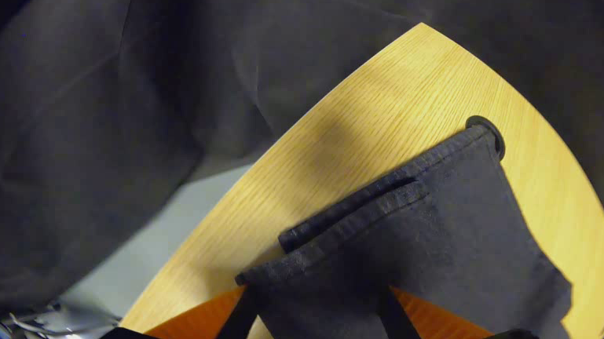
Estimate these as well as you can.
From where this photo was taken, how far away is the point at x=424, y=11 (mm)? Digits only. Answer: 256
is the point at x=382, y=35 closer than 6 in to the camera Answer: no
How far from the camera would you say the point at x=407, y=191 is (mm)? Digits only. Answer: 163
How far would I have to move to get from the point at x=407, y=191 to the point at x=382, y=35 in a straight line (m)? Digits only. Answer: 0.207
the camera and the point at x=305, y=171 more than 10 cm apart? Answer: yes
